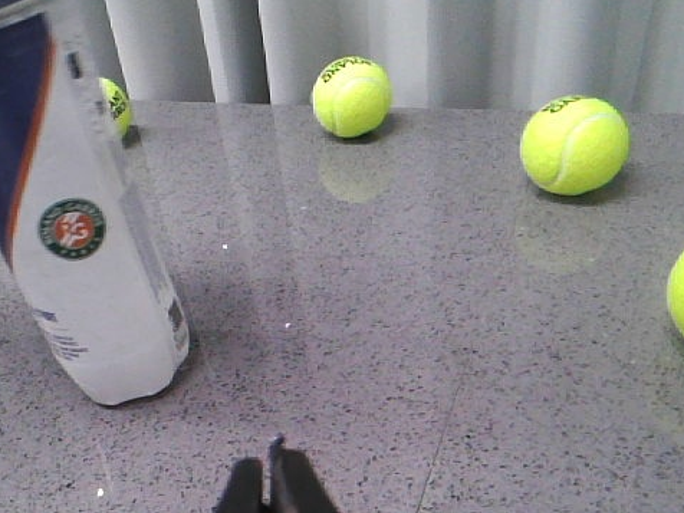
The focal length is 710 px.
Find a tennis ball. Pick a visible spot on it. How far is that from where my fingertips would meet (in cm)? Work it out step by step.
Where the fingertips would meet: pixel (276, 508), depth ~ 11.7 cm
Tennis ball: pixel (576, 137), depth ~ 45.7 cm
Ahead = object depth - fingertip depth = 45.7 - 11.7 = 34.0 cm
Right of the fingertips ~ 20.1 cm
Down from the fingertips ~ -14.5 cm
Total distance = sqrt(ahead**2 + right**2 + down**2) = sqrt(34.0**2 + 20.1**2 + (-14.5)**2) = 42.1 cm
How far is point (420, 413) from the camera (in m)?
0.353
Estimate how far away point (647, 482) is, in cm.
30.3
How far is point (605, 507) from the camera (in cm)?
29.6
